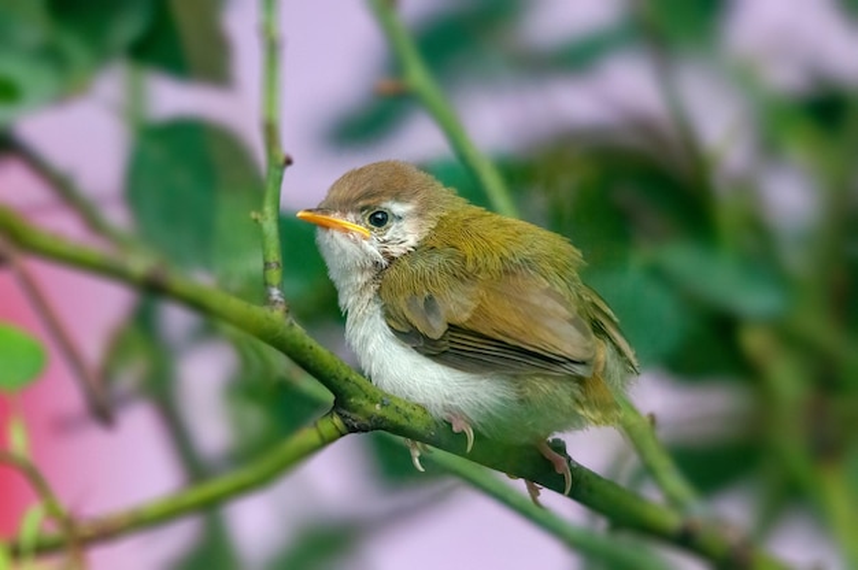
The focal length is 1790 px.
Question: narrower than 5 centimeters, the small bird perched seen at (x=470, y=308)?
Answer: Yep

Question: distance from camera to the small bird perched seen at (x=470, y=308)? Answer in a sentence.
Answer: Seen from the camera, the small bird perched seen at (x=470, y=308) lies at a depth of 32.1 centimeters.

